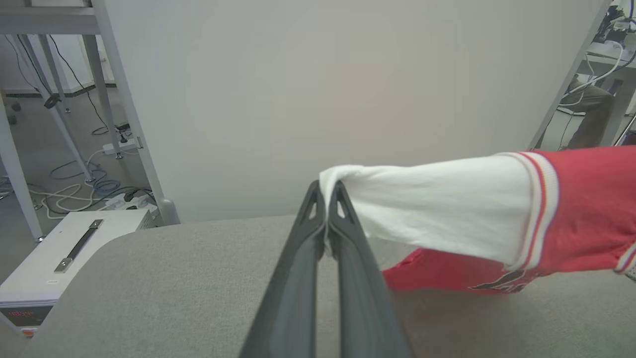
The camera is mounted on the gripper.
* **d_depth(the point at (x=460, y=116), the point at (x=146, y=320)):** 13.7 inches
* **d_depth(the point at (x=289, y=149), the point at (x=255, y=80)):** 4.4 inches
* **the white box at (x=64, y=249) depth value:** 25.8 inches
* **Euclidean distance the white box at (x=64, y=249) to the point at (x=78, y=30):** 23.8 inches
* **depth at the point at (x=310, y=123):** 25.9 inches
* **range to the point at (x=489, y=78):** 24.9 inches
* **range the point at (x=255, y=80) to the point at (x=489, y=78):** 24.1 inches
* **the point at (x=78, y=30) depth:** 23.4 inches
